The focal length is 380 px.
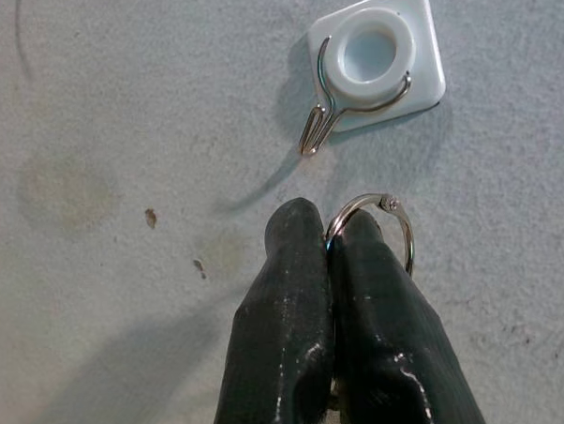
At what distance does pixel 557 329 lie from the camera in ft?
0.371

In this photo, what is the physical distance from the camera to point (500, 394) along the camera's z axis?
120mm

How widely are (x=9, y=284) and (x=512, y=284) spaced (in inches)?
10.36

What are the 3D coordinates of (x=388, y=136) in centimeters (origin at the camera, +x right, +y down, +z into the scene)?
(3.7, -2.6, 13.0)

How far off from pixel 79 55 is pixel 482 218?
0.683 ft

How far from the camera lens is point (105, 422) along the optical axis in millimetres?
198

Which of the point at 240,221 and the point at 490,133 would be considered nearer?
the point at 490,133

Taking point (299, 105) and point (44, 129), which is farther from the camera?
point (44, 129)

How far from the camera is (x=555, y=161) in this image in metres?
0.111

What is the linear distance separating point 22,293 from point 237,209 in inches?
6.15

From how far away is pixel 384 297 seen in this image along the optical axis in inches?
2.50

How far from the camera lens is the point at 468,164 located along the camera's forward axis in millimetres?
121

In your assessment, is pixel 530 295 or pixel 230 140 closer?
pixel 530 295

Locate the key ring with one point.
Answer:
(380, 227)

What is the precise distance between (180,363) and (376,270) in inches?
5.51

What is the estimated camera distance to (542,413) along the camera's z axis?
0.115 m

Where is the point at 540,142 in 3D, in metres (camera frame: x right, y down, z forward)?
(0.078, -0.021, 0.113)

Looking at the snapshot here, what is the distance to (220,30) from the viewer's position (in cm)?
16.3
